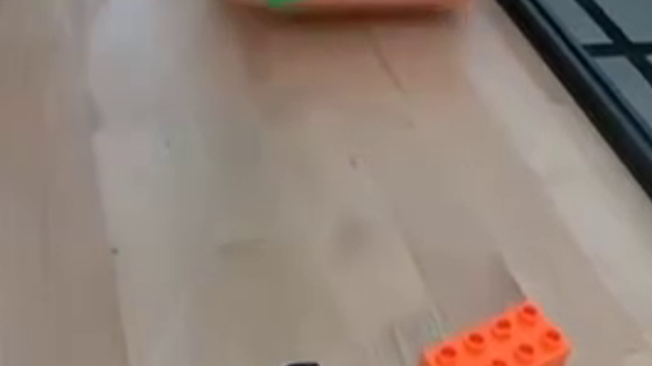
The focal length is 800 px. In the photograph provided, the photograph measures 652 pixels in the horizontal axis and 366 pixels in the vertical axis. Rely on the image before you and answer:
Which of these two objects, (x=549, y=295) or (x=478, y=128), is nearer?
(x=549, y=295)

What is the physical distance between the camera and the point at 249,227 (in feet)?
1.335

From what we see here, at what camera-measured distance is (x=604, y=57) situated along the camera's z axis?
2.178 meters

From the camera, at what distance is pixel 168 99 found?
47.9 cm

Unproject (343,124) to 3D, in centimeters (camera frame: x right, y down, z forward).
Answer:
(1.2, -3.4, 47.5)

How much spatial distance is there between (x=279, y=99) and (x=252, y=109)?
18 millimetres

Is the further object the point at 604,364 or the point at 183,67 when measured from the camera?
the point at 183,67

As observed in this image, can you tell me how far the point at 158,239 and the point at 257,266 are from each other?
0.048 metres

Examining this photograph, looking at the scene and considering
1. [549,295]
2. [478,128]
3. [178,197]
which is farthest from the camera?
[478,128]

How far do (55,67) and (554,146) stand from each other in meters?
0.294

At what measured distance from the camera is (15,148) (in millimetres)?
438

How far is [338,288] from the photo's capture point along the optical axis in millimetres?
380

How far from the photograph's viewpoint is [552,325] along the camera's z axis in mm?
346

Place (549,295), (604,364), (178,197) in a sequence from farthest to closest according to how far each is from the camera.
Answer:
(178,197) → (549,295) → (604,364)

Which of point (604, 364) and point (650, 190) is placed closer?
point (604, 364)

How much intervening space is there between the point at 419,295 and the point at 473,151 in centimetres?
12.3

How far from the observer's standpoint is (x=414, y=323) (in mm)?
367

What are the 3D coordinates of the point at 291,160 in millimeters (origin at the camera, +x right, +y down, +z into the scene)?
(-17, -11, 447)

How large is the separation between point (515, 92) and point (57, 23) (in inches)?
11.21

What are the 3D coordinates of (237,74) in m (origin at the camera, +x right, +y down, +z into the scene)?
(-0.050, -0.064, 0.503)

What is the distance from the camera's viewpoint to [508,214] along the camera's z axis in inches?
16.81

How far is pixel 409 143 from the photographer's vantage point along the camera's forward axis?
0.466 metres

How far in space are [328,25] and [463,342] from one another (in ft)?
0.935
